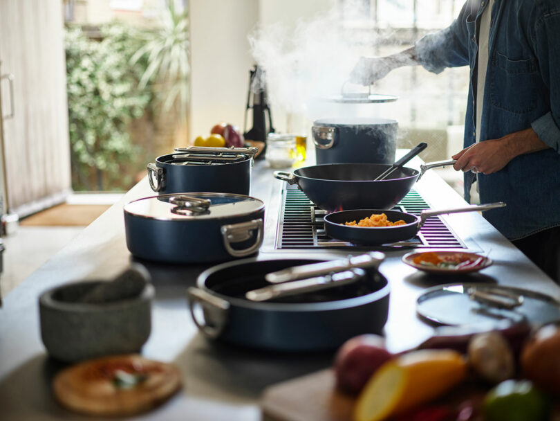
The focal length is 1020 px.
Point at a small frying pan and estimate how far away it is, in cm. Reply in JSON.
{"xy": [386, 232], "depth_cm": 196.4}
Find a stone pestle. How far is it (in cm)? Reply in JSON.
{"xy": [119, 287], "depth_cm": 143.8}
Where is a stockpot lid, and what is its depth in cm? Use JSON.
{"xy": [194, 206], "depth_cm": 187.3}
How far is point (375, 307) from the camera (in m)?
1.466
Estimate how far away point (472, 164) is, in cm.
251.1
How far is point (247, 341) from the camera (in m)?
1.431
